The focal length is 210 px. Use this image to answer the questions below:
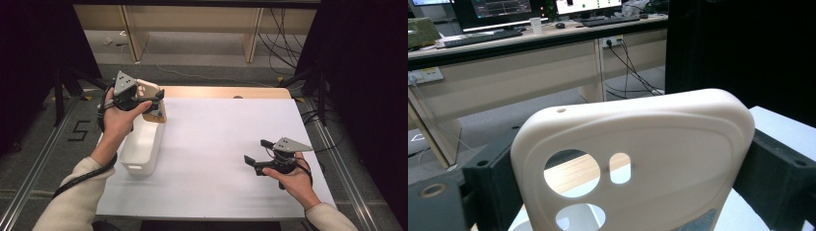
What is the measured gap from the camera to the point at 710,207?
0.287 feet

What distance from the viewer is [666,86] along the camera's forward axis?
1.501 m

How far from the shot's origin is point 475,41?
1295 millimetres

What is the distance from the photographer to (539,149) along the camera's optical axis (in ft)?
0.221

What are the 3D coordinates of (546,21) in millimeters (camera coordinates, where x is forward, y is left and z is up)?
(1709, 525, 756)

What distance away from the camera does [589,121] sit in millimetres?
66

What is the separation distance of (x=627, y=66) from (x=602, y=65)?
229 millimetres

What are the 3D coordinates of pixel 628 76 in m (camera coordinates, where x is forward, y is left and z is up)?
(2.495, -0.190, 0.454)

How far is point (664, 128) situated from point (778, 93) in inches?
49.74

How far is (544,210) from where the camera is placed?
0.079 meters

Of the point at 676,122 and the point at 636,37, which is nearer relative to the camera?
the point at 676,122

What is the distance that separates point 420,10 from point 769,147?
16.472 feet

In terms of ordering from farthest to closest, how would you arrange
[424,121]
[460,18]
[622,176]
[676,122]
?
[460,18] → [424,121] → [622,176] → [676,122]

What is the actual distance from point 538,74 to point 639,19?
87.5 centimetres

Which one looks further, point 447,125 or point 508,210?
point 447,125

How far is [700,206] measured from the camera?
8.6cm

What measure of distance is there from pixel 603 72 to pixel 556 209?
168.4cm

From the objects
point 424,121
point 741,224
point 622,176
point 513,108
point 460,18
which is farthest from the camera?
point 513,108

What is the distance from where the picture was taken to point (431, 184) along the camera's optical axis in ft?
0.197

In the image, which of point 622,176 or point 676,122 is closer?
point 676,122

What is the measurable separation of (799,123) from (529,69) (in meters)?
1.441

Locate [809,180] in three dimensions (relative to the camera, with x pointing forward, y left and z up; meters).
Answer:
(0.064, -0.059, -0.019)

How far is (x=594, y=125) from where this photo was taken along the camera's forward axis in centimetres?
6.6
